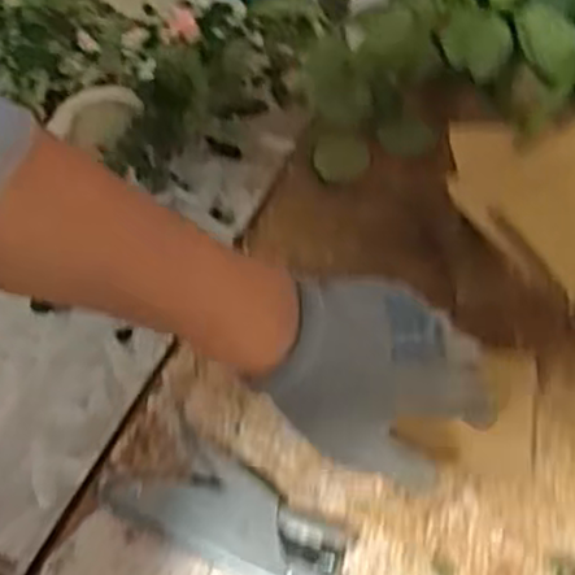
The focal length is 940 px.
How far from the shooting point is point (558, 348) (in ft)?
2.29

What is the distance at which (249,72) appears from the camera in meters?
1.84

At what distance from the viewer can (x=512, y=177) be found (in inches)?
25.55

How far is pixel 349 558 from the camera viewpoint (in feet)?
2.03

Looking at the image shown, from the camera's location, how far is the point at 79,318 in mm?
1208

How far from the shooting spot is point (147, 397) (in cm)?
66.8

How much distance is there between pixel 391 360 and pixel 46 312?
2.647 feet

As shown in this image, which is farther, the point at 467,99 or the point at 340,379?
the point at 467,99

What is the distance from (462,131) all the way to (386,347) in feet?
0.85

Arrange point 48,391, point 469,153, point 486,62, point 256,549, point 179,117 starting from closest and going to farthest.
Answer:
point 256,549, point 469,153, point 486,62, point 48,391, point 179,117

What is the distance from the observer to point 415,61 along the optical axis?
79.0cm

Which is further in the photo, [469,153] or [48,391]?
[48,391]

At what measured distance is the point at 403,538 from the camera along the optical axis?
2.037 ft

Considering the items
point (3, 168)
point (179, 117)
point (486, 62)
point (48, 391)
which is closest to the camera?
point (3, 168)

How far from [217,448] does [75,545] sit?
107mm

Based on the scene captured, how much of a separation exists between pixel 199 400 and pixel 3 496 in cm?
65.1

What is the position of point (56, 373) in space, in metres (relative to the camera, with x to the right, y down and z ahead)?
(-0.286, 0.105, 1.181)

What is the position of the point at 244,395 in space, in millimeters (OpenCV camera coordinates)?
(-30, 75, 666)

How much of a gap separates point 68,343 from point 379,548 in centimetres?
67.0

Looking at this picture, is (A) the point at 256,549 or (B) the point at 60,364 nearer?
(A) the point at 256,549

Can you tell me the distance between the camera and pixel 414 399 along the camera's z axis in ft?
1.56

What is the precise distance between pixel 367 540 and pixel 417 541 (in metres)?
0.03

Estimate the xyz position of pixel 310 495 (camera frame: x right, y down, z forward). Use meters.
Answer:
(0.015, 0.134, 0.625)
